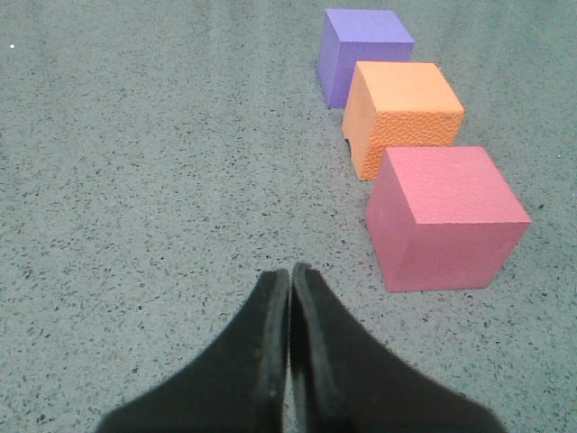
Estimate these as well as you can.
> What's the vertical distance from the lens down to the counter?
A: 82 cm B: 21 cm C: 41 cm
B
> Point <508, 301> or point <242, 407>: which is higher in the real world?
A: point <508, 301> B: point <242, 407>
B
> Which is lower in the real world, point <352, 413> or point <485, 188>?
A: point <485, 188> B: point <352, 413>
A
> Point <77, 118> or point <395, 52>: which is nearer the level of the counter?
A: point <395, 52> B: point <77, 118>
B
